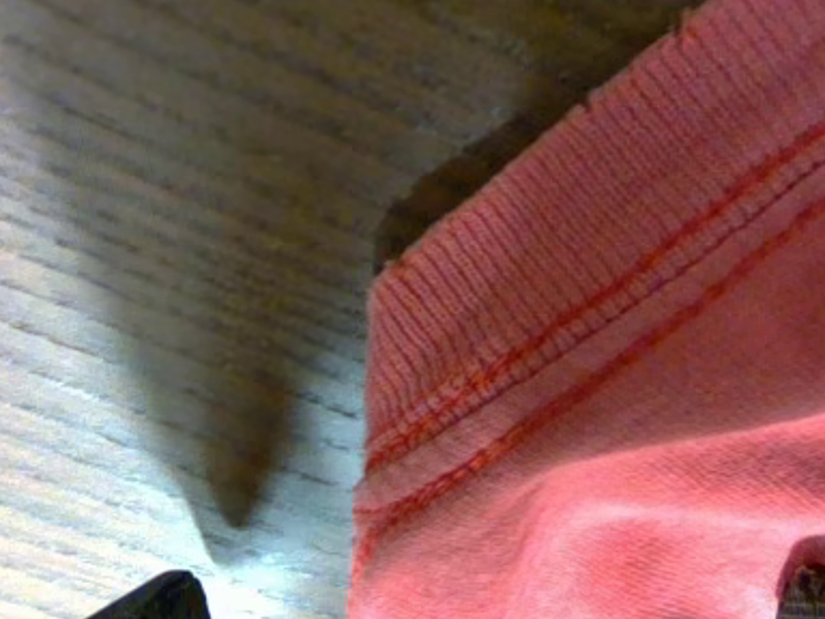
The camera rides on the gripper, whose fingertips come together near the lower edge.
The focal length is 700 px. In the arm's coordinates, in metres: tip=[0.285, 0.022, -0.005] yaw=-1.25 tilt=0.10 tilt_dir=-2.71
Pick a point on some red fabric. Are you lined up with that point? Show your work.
Red fabric: pixel (774, 342)
Spot straight below the gripper: (487, 604)
Error right in the picture ≈ 0.029 m
Error up in the picture ≈ 0.043 m
Picture right, in the arm's axes = (cos(yaw), sin(yaw)) = (cos(-1.25), sin(-1.25)) = (0.315, -0.949)
Picture up, in the arm's axes = (-sin(yaw), cos(yaw)) = (0.949, 0.315)
Move = error right × picture right + error up × picture up = 0.029 × (0.315, -0.949) + 0.043 × (0.949, 0.315) = (0.050, -0.014) m
Goal = tip + move = (0.285, 0.022) + (0.050, -0.014) = (0.335, 0.008) m
Distance to move = √(0.050² + (-0.014)²) = 0.052 m
Lined up (within 0.02 m)? 0.052 ≥ 0.02, so no
